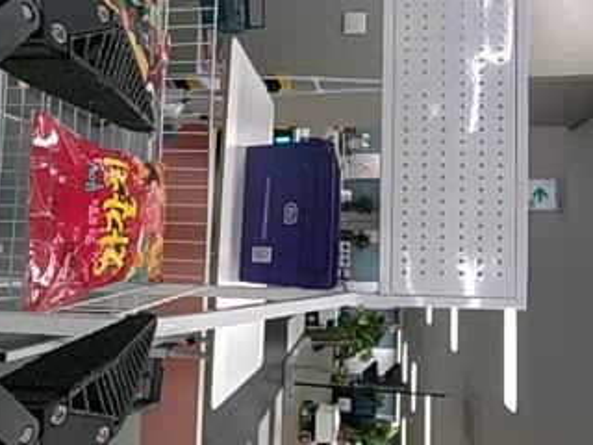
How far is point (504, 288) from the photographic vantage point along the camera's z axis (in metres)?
0.517

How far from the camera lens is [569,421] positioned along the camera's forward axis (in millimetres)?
2616

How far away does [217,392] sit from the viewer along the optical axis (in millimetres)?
1255

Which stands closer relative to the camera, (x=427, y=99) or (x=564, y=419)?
(x=427, y=99)

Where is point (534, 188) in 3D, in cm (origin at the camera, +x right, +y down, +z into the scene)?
(178.9, -25.9, 294.6)

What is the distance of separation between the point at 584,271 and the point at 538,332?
0.823 meters

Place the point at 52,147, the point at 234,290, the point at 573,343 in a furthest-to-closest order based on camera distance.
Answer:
the point at 573,343, the point at 234,290, the point at 52,147

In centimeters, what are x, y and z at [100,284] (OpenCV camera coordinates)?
(-20.7, 6.6, 43.3)

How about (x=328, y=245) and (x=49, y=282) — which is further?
(x=328, y=245)

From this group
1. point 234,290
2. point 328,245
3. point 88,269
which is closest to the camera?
point 88,269

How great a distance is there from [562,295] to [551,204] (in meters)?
0.667

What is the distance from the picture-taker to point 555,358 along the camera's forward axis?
2.855 meters

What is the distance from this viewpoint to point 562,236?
283.8cm

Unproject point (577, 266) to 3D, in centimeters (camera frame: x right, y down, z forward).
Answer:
(188.6, 29.2, 262.0)

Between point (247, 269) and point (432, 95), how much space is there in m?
1.030

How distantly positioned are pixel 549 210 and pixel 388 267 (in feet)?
9.913

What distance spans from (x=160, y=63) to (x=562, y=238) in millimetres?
3134

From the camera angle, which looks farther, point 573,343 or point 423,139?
point 573,343

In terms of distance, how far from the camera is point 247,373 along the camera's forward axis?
5.122ft

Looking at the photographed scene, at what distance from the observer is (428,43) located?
1.826 ft

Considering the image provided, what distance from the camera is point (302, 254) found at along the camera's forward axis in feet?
4.569

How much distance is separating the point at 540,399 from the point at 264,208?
2922 mm

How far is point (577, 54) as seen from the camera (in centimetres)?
205.8
